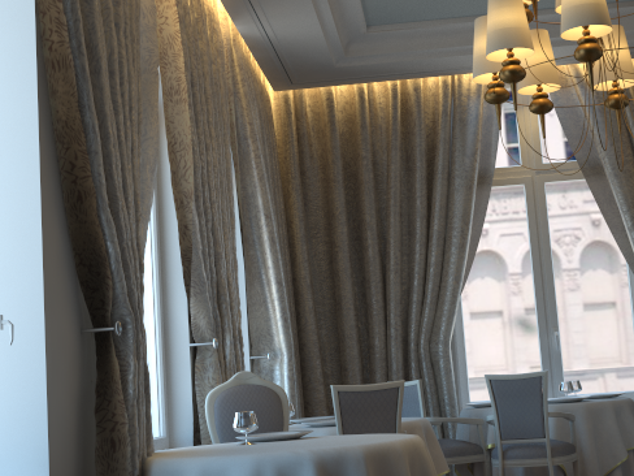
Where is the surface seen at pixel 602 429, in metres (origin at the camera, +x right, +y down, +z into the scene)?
(2.31, 1.55, 9.34)

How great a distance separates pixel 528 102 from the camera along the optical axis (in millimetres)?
11706

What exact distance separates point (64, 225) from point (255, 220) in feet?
15.3

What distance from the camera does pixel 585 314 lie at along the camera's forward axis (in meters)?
17.7

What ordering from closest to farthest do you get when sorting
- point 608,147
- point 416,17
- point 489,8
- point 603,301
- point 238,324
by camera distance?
point 489,8
point 238,324
point 416,17
point 608,147
point 603,301

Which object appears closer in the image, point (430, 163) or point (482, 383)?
point (430, 163)

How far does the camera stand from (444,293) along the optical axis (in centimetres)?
1099

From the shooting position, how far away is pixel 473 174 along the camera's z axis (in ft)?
36.6

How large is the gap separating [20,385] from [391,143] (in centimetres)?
689

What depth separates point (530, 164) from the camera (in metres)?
11.6

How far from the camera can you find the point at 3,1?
5.15 metres

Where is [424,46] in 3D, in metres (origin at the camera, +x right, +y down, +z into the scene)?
(0.99, -1.78, 10.63)

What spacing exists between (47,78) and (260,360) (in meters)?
5.35

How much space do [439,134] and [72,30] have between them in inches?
257

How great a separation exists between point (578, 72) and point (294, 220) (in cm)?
316

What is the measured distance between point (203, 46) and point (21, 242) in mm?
3456

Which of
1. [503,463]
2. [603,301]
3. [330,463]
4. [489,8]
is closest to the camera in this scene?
[330,463]

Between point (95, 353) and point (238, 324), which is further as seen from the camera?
point (238, 324)

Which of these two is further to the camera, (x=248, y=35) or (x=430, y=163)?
(x=430, y=163)

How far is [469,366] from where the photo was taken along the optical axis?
58.4 ft

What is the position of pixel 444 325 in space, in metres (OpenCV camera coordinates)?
(1.21, 0.83, 10.92)

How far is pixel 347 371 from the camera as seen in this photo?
11032 mm

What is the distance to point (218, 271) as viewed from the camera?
25.9 ft
